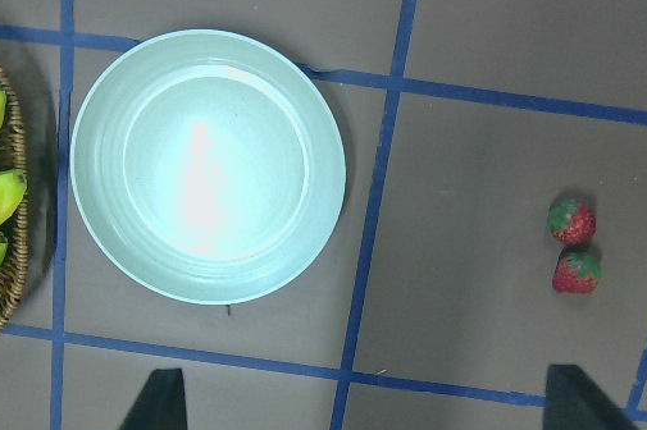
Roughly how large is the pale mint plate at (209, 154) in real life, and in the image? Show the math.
True size ≈ 19.5 cm
Edges: (108, 68), (306, 266)
Size in pixels = √((306 − 108)² + (266 − 68)²) = 280 px
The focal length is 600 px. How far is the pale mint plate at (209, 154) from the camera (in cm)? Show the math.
Depth = focal length × true size ÷ size in pixels = 600 × 19.5 ÷ 280 = 41.8 cm
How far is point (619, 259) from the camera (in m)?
0.461
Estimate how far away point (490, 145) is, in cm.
44.0
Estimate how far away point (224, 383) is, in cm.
49.7
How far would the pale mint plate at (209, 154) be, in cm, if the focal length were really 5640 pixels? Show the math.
Depth = focal length × true size ÷ size in pixels = 5640 × 19.5 ÷ 280 = 392.8 cm
